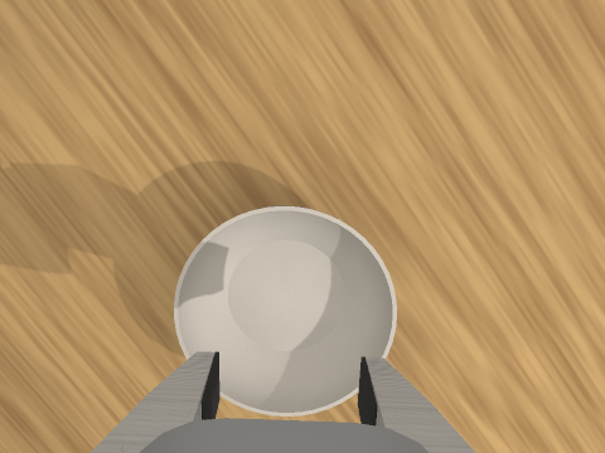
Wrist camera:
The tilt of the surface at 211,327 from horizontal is 44°.
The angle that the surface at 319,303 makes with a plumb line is 90°.
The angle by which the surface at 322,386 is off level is 58°.
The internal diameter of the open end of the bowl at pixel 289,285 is 8.0 cm.
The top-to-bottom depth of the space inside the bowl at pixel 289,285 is 2.1 cm.
